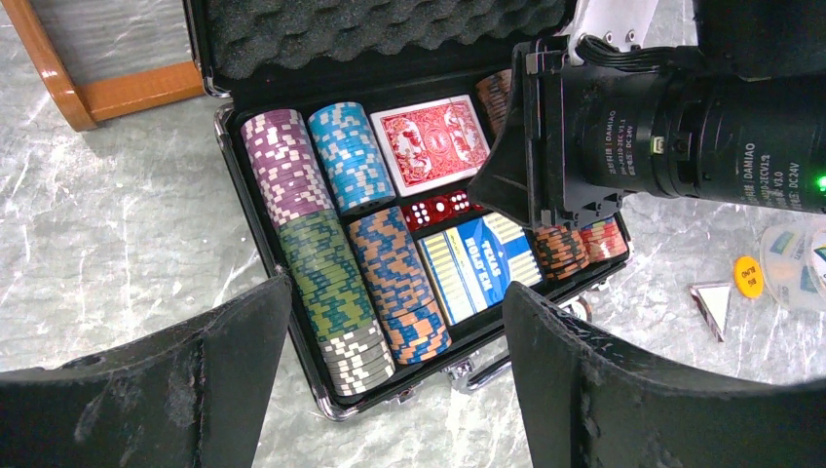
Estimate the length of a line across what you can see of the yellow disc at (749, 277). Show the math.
Actual size ~ 5.0 cm
Endpoints: (749, 255), (749, 297)
Size in pixels = 297 - 255 = 42 px
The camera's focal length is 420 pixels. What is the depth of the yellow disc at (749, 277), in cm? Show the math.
Depth = focal length * actual size / size in pixels = 420 * 5.0 / 42 = 50.0 cm
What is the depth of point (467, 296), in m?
0.31
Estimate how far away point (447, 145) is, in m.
0.33
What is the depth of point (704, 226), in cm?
47.7
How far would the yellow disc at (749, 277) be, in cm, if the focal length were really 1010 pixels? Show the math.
Depth = focal length * actual size / size in pixels = 1010 * 5.0 / 42 = 120.2 cm
